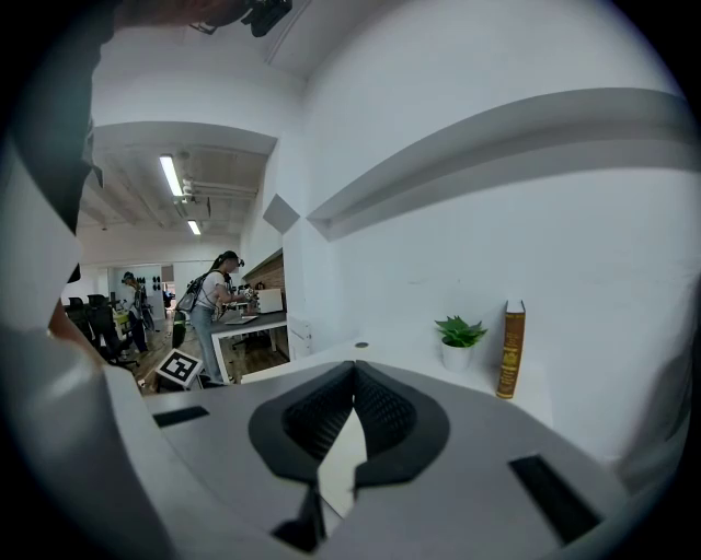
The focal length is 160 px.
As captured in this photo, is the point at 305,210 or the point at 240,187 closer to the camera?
the point at 305,210

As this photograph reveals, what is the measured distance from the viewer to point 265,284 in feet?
8.225

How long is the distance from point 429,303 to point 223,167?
323.0 cm

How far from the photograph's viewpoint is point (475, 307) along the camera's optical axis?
453 mm

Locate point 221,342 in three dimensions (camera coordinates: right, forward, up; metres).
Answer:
(-2.446, 2.483, -1.151)

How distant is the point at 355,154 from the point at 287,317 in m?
1.095

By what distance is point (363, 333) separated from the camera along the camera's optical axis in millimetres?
853

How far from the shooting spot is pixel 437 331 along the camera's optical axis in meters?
0.555

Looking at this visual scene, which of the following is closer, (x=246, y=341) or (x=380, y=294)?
(x=380, y=294)

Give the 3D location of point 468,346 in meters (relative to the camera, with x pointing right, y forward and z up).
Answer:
(0.327, 0.401, -0.187)

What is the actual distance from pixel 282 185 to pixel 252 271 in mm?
2702

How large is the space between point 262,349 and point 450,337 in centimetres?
270.9

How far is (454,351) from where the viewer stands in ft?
1.384

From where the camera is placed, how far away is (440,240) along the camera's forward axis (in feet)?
1.719

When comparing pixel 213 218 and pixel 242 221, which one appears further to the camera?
pixel 242 221

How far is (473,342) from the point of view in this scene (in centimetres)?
40.6

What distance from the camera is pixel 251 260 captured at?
2.812 m
